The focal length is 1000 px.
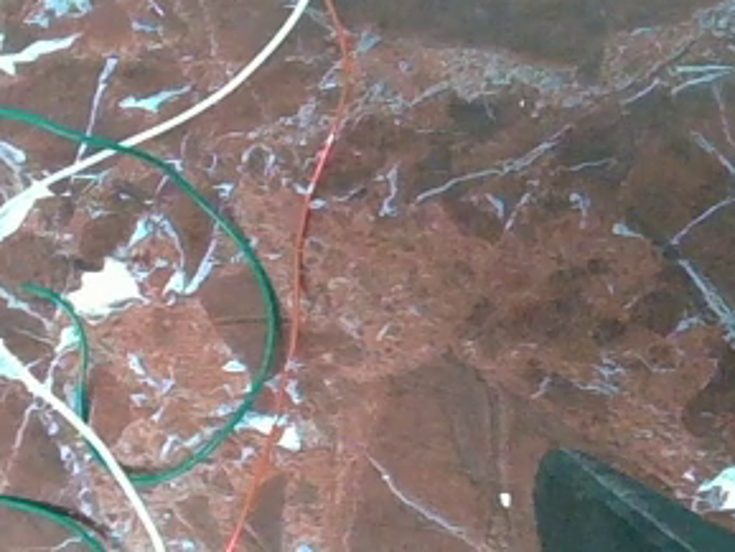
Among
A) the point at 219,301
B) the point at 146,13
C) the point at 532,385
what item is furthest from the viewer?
the point at 146,13

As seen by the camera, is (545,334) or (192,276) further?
(192,276)

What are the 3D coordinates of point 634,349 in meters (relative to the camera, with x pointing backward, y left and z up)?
(-0.249, -0.064, -0.018)

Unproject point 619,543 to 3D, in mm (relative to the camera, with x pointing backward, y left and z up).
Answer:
(-114, -28, -30)

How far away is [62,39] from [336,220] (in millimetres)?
106

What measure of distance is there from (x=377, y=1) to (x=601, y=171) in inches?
3.05

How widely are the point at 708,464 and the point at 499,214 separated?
0.079 m

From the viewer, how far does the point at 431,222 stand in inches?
10.44

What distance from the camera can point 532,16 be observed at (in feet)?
0.889

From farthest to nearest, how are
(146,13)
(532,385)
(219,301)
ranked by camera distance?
(146,13), (219,301), (532,385)

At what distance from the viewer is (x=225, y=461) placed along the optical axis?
264 mm

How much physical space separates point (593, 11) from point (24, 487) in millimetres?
201

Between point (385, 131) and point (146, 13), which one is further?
point (146, 13)

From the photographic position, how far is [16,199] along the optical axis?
0.292 meters

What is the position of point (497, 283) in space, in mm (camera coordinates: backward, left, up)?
(-259, -32, -2)

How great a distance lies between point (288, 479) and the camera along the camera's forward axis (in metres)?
0.259

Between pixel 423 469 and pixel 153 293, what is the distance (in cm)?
9.0

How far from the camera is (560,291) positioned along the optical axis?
0.837 ft

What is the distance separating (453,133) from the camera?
269 millimetres

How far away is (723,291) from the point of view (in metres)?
0.247

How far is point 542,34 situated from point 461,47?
0.021 m

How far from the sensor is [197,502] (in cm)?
26.3
